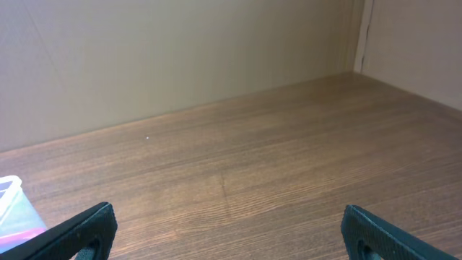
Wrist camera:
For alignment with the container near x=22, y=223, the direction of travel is left.
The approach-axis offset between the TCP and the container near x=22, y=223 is 134mm.
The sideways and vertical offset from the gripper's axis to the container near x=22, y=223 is 250mm left and 148mm down.
